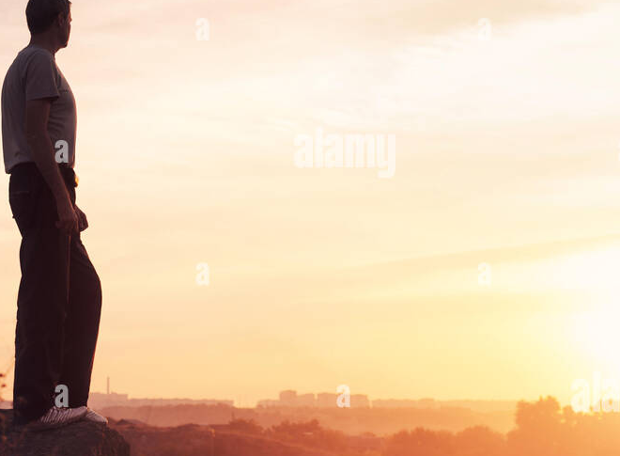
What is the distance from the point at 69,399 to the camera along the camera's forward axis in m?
8.16

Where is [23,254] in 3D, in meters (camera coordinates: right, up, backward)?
(-2.16, -0.20, -7.97)

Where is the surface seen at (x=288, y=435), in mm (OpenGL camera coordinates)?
(-775, -7746, -39362)

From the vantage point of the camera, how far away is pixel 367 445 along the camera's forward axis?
80.1 meters

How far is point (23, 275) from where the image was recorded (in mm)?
7962

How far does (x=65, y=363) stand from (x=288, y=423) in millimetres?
36883

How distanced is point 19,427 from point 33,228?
1515mm

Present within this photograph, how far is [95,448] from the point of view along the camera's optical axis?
26.2ft

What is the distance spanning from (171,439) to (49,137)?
294cm

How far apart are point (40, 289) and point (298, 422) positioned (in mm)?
40221

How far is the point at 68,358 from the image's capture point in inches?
321

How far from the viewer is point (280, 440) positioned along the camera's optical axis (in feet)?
104

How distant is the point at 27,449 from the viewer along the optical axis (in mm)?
7893

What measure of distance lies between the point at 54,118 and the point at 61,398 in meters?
2.13

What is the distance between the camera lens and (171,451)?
8.54m

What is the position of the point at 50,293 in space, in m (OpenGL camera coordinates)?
(-1.93, -0.49, -7.87)

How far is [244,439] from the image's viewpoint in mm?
23527

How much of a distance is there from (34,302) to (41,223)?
588 mm
